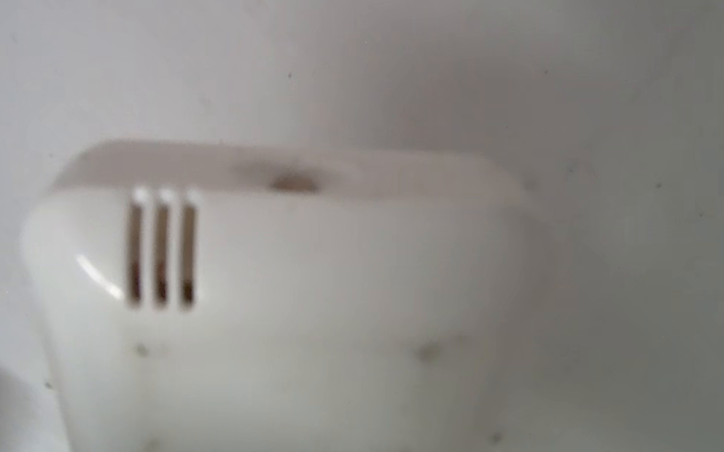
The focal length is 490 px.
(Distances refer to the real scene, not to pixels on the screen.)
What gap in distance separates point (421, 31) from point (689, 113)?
0.273 ft

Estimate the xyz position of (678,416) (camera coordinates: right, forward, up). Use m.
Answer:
(0.093, 0.165, -0.054)

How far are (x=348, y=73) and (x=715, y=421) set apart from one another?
0.487ft

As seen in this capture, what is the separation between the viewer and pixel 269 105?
0.424 ft

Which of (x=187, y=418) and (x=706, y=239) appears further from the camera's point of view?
(x=706, y=239)

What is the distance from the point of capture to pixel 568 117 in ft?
0.506

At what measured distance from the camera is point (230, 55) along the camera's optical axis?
0.126 meters

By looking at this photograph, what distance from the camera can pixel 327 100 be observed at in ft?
0.439

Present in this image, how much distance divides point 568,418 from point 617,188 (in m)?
0.064

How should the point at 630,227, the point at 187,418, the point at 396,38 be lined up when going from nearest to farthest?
1. the point at 187,418
2. the point at 396,38
3. the point at 630,227

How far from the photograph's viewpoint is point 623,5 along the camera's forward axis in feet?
0.520

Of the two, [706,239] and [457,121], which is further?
[706,239]

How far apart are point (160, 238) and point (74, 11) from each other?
10.2 centimetres

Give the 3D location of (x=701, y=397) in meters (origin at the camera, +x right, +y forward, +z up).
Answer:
(0.100, 0.167, -0.049)

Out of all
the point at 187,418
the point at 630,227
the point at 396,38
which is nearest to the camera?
the point at 187,418

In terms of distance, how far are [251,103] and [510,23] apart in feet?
0.246

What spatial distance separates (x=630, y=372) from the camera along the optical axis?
0.160 meters

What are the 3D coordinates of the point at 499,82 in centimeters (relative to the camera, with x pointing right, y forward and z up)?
(3.6, 14.8, 3.7)

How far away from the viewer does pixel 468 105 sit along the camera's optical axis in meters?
0.146

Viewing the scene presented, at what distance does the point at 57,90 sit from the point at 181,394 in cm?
9.9

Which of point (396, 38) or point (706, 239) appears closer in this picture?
point (396, 38)

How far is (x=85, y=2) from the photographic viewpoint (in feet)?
0.378

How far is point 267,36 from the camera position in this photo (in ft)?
0.423
